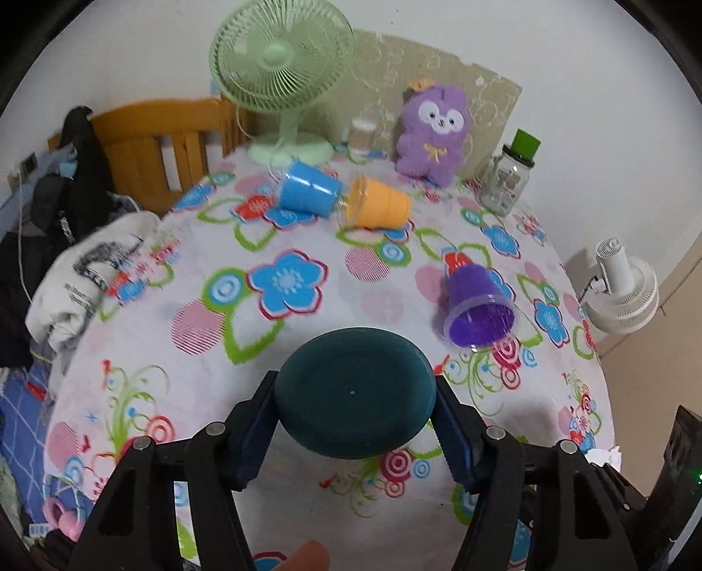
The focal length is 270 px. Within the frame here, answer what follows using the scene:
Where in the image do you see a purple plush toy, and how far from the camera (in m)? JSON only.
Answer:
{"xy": [431, 131], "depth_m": 0.415}

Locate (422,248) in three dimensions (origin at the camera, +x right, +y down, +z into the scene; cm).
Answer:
(9.4, -7.8, 35.3)

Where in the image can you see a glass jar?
(503, 181)

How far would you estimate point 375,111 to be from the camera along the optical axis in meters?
0.472

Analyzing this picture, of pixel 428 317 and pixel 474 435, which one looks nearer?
pixel 474 435

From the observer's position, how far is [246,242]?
30.4 centimetres

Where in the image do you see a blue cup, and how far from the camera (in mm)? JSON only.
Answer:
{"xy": [306, 189], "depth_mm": 314}

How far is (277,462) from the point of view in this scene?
176 mm

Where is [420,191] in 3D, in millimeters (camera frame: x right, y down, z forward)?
(124, -212, 458)

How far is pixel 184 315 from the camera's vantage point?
23.2 centimetres

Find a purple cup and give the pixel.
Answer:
(478, 308)

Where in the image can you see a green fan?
[281, 74]

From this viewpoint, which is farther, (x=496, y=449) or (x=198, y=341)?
(x=198, y=341)

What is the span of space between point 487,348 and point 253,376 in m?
0.242

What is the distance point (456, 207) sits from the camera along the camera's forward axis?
0.454m

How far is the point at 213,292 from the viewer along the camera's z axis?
0.255 m

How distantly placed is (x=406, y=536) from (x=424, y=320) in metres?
0.213

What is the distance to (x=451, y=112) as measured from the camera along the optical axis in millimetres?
398

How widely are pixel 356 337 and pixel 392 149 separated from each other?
57.0 cm

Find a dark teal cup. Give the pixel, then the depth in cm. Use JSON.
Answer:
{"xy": [355, 393], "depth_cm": 9.4}

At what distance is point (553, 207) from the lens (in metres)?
0.561

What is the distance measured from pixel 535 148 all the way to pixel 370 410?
539 mm

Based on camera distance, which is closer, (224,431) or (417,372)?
(224,431)
